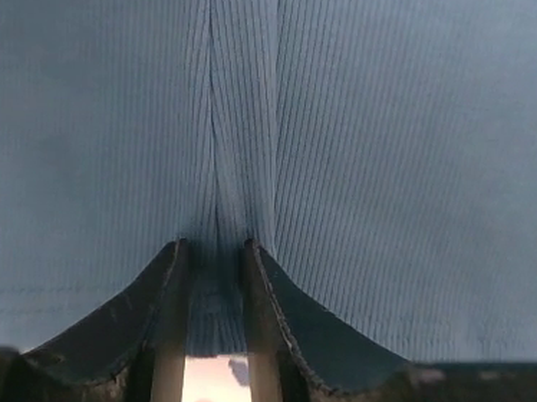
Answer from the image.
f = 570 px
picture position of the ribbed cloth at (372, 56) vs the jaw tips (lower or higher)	higher
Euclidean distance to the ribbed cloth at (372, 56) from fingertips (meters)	0.06
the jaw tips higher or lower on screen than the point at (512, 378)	higher
